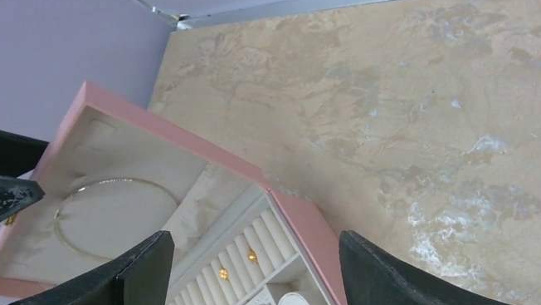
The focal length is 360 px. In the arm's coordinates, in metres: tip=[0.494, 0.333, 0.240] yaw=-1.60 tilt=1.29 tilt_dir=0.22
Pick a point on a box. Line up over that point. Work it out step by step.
Box: pixel (131, 175)
Where the gripper would land: (423, 274)
Gap right in the picture ≈ -0.168 m
Gap up in the picture ≈ 0.079 m
Picture right, in the arm's axes = (cos(yaw), sin(yaw)) = (cos(-1.60), sin(-1.60)) = (-0.029, -1.000)
Picture up, in the arm's axes = (-sin(yaw), cos(yaw)) = (1.000, -0.029)
Move = gap right × picture right + gap up × picture up = -0.168 × (-0.029, -1.000) + 0.079 × (1.000, -0.029) = (0.084, 0.166) m
New position = tip + move = (0.494, 0.333) + (0.084, 0.166) = (0.578, 0.499) m
Length of the move = √(0.084² + 0.166²) = 0.186 m
Lined up before the move (within 0.02 m)? 0.186 ≥ 0.02, so no
